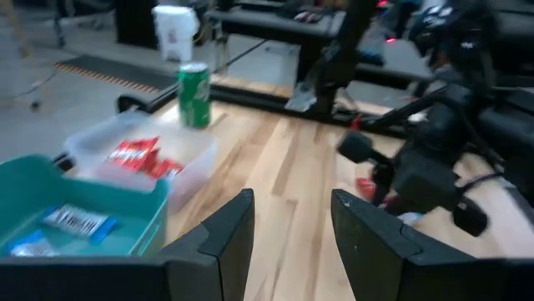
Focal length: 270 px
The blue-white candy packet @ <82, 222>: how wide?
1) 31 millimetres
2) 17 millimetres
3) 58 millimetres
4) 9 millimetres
1)
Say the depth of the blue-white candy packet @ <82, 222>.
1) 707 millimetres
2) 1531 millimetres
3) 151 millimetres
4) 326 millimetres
4)
